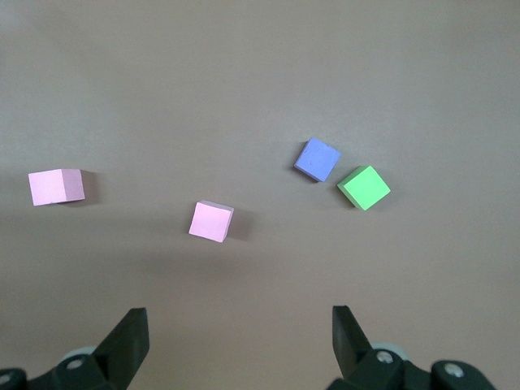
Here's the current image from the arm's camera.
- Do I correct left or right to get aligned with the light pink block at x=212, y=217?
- The answer is left.
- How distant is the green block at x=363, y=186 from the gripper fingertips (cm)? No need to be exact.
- 44 cm away.
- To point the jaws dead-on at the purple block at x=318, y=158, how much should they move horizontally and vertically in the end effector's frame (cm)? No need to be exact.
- Go 11 cm to the right and 8 cm up.
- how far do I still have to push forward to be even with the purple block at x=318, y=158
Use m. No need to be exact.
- 0.40 m forward.
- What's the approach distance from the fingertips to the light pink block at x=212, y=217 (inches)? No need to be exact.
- Looks like 16 in.
